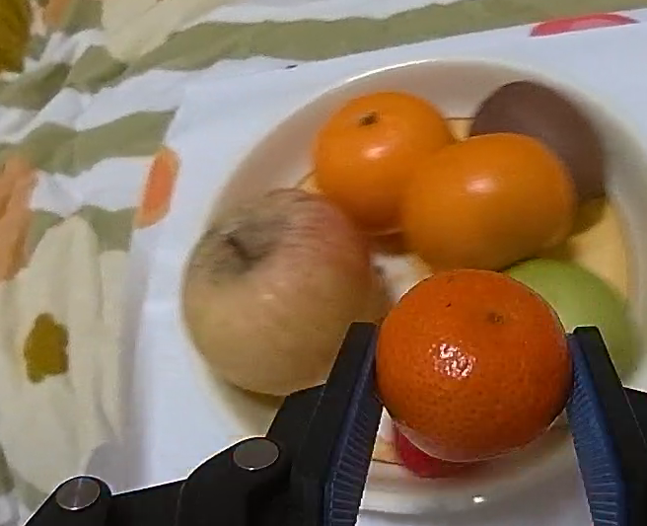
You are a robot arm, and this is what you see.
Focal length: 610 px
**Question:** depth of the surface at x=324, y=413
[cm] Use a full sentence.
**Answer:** The camera is separated from the surface at x=324, y=413 by 9.2cm.

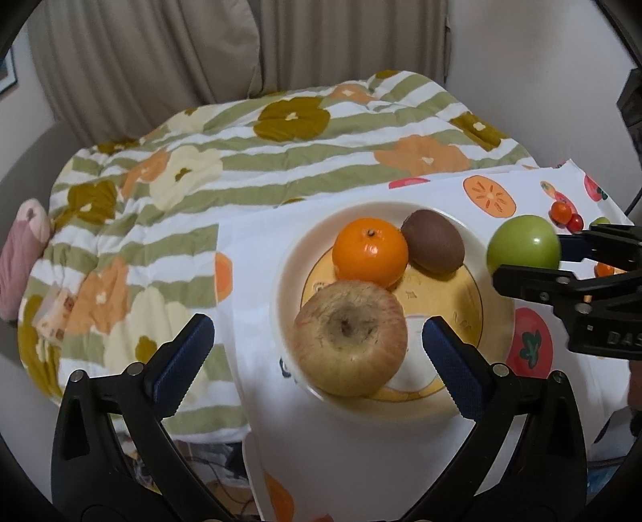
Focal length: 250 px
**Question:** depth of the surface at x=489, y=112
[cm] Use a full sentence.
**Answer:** The camera is separated from the surface at x=489, y=112 by 87.4cm.

